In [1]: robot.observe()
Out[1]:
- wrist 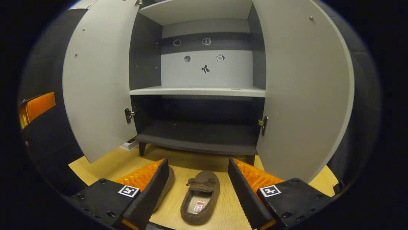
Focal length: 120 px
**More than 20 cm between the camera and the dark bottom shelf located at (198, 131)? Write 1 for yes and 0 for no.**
1

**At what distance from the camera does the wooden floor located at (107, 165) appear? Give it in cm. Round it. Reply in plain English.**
As far as I can tell, the wooden floor located at (107, 165) is 35 cm from the camera.

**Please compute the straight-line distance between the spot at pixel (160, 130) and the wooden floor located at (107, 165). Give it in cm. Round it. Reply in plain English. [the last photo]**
A straight line from the spot at pixel (160, 130) to the wooden floor located at (107, 165) would be 31 cm long.

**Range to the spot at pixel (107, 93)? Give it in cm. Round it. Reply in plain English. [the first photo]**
The spot at pixel (107, 93) appears at a camera distance of 29 cm.

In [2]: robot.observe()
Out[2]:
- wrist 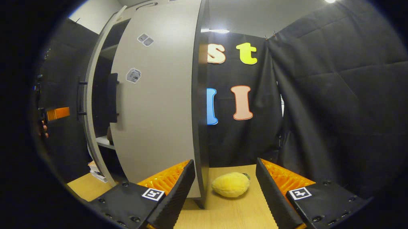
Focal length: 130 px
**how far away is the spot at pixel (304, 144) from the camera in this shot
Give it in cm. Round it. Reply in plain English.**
The camera is separated from the spot at pixel (304, 144) by 68 cm.

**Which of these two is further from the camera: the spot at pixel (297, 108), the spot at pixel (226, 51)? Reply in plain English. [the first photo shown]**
Checking the spot at pixel (297, 108) against the spot at pixel (226, 51), the farther from the camera turns out to be the spot at pixel (226, 51).

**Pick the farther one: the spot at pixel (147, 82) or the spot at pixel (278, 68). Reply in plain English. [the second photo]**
Comparing the spot at pixel (278, 68) and the spot at pixel (147, 82), the more distant object is the spot at pixel (278, 68).

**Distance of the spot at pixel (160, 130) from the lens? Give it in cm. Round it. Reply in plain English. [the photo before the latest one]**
The distance between the camera and the spot at pixel (160, 130) comes out to 49 cm.

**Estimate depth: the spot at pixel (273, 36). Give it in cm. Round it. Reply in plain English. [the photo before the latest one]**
Seen from the camera, the spot at pixel (273, 36) lies at a depth of 20 cm.

